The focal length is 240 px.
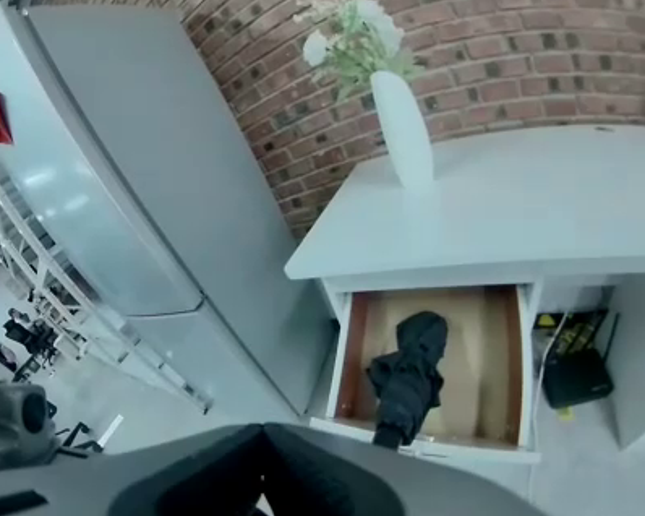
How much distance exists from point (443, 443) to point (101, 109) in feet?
2.600

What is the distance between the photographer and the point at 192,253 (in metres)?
0.511

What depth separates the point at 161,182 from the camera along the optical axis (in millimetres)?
461

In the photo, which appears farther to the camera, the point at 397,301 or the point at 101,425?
the point at 101,425

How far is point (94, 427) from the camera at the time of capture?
3.339ft

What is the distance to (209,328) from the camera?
0.531 meters

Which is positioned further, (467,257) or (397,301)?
(397,301)

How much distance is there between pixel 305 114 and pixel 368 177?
0.336 m

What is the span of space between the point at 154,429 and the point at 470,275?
5.236 feet

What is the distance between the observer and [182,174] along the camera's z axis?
51.9 cm

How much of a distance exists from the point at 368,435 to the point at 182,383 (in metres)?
1.004

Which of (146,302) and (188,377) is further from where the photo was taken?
(188,377)

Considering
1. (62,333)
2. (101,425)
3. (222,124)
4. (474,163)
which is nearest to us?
(474,163)

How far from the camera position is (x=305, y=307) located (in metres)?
0.960

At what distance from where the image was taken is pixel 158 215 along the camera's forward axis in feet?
1.457

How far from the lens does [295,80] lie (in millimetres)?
705

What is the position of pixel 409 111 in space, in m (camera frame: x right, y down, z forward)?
(0.150, -0.244, 0.393)

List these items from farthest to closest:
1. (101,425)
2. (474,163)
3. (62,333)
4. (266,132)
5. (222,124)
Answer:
(62,333) > (101,425) > (266,132) > (222,124) > (474,163)

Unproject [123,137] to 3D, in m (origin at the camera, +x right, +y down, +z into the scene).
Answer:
(-0.390, -0.273, 0.388)

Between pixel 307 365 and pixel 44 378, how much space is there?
171.90 inches

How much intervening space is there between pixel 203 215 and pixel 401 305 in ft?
1.653

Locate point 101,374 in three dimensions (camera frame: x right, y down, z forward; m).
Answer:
(-2.065, 1.051, 1.537)

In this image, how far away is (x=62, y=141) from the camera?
11.16 inches
